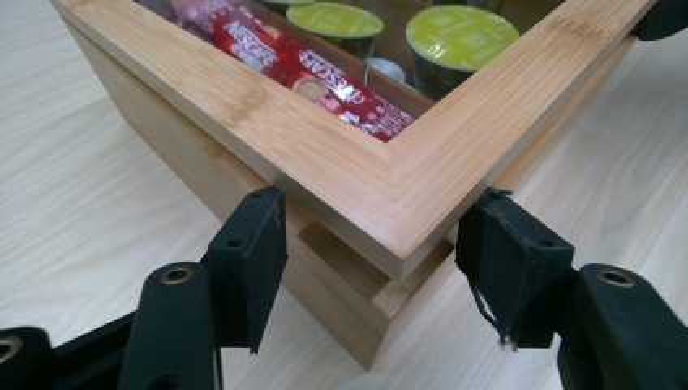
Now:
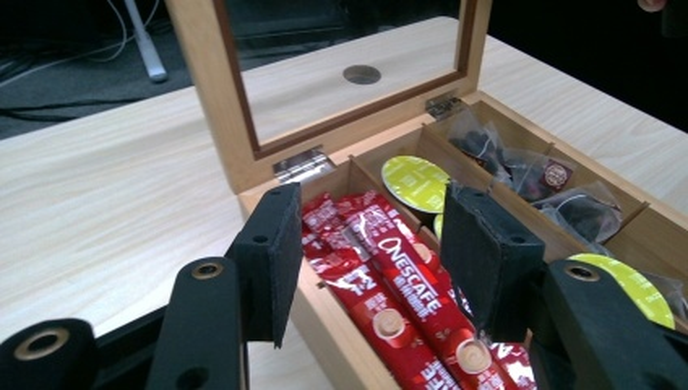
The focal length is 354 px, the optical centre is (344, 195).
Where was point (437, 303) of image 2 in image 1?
[274, 57]
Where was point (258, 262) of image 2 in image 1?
on the gripper
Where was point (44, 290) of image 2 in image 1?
out of view
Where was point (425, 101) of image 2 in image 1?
out of view
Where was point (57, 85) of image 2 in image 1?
out of view
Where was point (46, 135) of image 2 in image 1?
out of view
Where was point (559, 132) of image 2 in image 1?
out of view
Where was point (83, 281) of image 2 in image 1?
out of view
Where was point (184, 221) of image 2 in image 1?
[42, 98]
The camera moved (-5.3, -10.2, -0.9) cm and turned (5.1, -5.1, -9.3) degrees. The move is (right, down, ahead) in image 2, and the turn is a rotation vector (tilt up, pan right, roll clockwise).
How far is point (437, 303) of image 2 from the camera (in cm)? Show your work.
In image 1: (274, 57)
Lens distortion: small
Corrected for the turn = (274, 57) rotated by (-5.1, 5.1, 9.3) degrees = (327, 87)
Shift in y = 87 - 303 = -216 px
Pixels from centre = 87 - 195 = -108 px
Depth = (focal length * move down - pixels from centre * move ahead) / shift = (354 * (-10.2) - (-108) * (-0.9)) / (-216) = (-3610.8 - 97.2) / (-216) = -3708 / (-216) = 17.2 cm
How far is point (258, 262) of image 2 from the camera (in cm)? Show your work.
In image 1: it moves with the camera, so can't triangulate
Estimated depth ~ 7.4 cm
